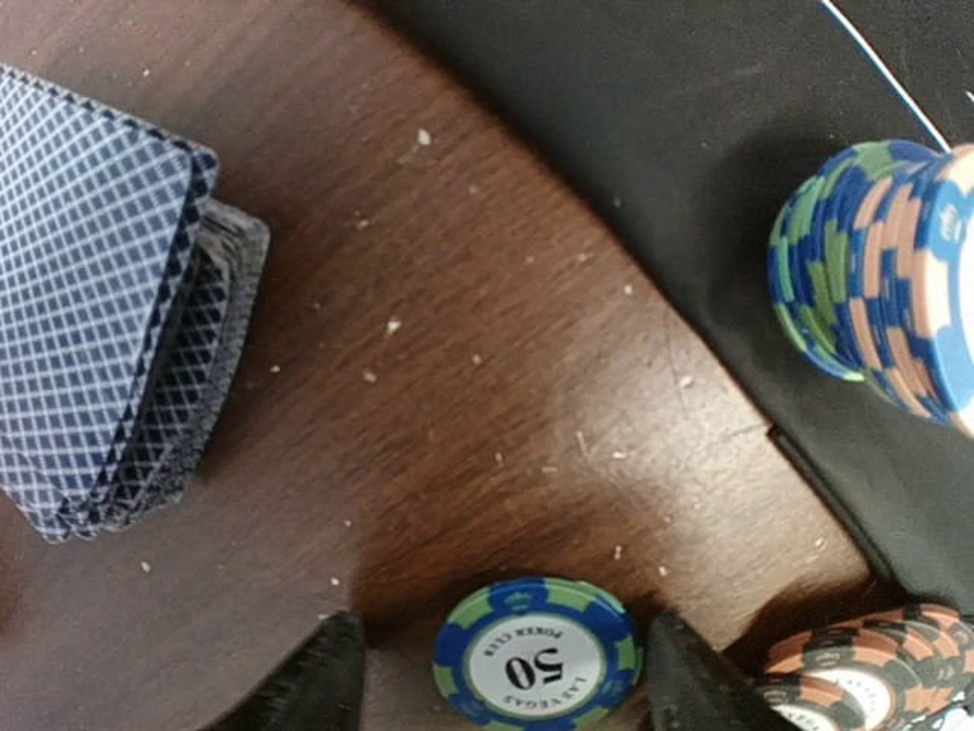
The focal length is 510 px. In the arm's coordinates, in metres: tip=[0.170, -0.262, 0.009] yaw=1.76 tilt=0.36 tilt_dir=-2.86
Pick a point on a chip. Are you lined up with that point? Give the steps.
Chip: at (539, 654)
Spot straight below the gripper: (506, 641)
Offset right in the image ≈ 0.007 m
Offset up in the image ≈ 0.000 m
Image right, in the arm's axes = (cos(yaw), sin(yaw)) = (cos(1.76), sin(1.76)) = (-0.188, 0.982)
Image up, in the arm's axes = (-sin(yaw), cos(yaw)) = (-0.982, -0.188)
Move = offset right · image right + offset up · image up = 0.007 · (-0.188, 0.982) + 0.000 · (-0.982, -0.188) = (-0.001, 0.007) m
Goal = tip + move = (0.170, -0.262) + (-0.001, 0.007) = (0.169, -0.255) m
Distance to move = √((-0.001)² + 0.007²) = 0.007 m
Lined up (within 0.02 m)? 0.007 < 0.02, so yes
